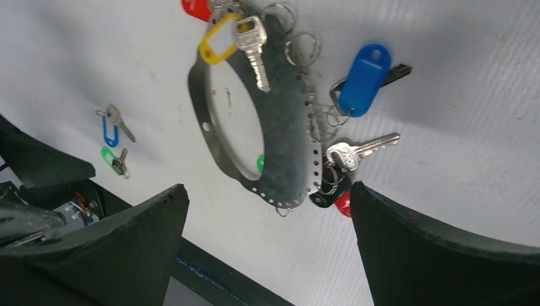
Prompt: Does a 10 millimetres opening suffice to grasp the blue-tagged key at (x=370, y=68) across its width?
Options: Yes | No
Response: No

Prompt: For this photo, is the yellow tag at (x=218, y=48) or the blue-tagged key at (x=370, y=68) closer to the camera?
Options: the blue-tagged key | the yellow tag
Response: the blue-tagged key

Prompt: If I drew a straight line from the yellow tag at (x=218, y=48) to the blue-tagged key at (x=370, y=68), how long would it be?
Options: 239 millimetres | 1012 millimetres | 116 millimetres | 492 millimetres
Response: 116 millimetres

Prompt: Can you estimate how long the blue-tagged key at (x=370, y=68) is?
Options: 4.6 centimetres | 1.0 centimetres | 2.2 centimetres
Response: 4.6 centimetres

